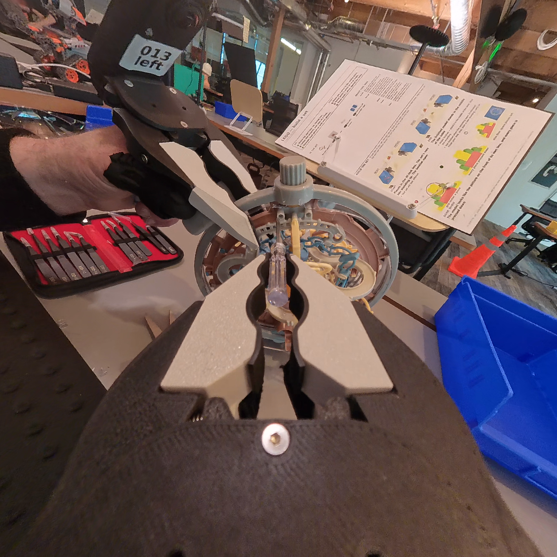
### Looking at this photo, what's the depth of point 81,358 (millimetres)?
227

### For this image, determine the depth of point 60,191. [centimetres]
20.7

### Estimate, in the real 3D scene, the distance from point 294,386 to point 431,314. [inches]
15.1

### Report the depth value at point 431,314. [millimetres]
498

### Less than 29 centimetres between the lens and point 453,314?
No.

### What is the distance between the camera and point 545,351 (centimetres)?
43.5

